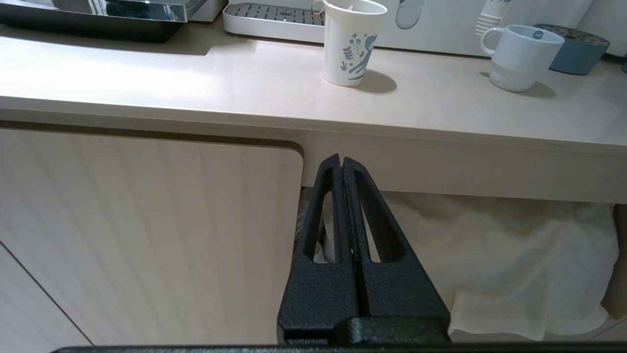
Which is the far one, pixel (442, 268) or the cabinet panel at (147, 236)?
pixel (442, 268)
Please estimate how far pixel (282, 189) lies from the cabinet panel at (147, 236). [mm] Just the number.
214
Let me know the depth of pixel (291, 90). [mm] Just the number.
384
